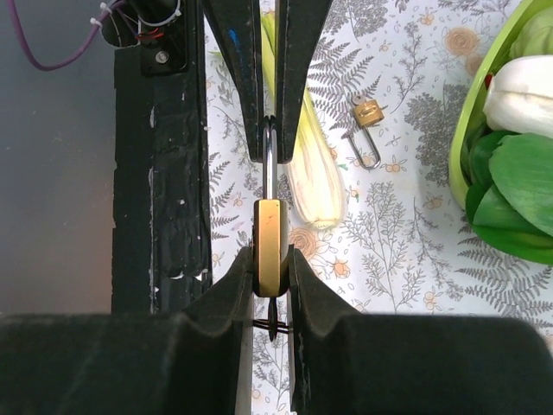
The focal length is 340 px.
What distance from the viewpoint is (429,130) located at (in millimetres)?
406

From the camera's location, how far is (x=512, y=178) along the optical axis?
0.829ft

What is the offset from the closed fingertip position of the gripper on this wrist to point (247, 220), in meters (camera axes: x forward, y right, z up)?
(0.266, -0.034, 0.008)

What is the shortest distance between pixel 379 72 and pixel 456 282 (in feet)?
0.887

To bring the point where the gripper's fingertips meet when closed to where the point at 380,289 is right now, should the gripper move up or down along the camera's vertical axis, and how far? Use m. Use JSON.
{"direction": "down", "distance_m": 0.068}

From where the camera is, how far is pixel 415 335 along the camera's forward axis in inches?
1.30

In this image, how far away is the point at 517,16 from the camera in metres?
0.337

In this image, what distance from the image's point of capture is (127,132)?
467 mm

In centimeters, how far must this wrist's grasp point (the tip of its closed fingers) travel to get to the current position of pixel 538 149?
24.2

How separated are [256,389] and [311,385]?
35.8cm

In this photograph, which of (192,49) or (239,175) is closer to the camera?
(239,175)

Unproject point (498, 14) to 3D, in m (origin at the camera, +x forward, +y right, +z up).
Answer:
(0.424, 0.280, 0.249)

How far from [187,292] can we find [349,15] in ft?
1.373

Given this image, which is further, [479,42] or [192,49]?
[192,49]

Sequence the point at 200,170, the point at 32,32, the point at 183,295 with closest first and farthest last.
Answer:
1. the point at 183,295
2. the point at 200,170
3. the point at 32,32

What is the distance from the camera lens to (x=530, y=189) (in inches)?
9.75

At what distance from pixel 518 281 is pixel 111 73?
585 millimetres

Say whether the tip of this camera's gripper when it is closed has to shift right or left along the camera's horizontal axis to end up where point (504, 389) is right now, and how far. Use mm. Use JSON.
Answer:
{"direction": "right", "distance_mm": 22}

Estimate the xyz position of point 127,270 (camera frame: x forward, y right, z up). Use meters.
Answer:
(0.424, -0.188, -0.074)

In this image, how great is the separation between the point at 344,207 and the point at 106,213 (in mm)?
308

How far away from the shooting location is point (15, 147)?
0.492m

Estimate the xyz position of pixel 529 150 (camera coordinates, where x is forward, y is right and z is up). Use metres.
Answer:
(0.261, 0.196, 0.048)

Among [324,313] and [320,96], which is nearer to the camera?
[324,313]

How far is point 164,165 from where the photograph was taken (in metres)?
0.448

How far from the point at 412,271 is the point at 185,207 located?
0.927ft

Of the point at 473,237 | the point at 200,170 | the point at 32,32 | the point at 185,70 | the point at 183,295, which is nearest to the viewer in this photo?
the point at 473,237

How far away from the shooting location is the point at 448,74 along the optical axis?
1.368 ft
